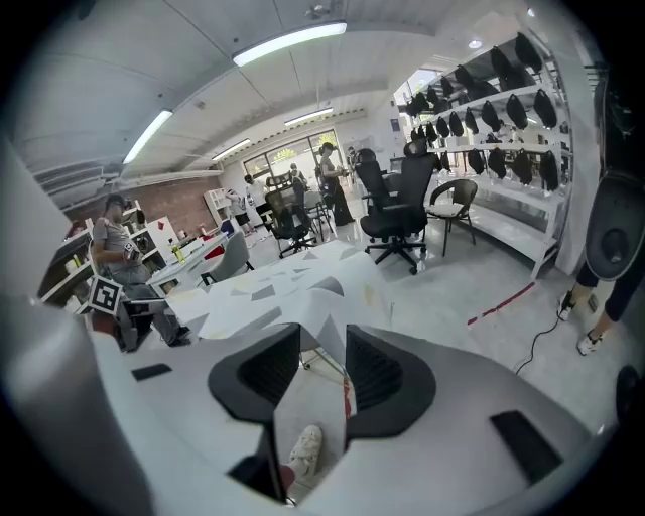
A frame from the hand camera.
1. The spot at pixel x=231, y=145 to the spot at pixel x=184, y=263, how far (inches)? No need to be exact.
167 inches
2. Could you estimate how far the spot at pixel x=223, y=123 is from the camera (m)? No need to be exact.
2.28 meters
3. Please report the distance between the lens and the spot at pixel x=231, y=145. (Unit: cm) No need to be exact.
339 centimeters
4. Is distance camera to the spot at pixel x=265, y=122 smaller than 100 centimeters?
No
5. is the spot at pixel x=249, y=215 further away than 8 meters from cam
No
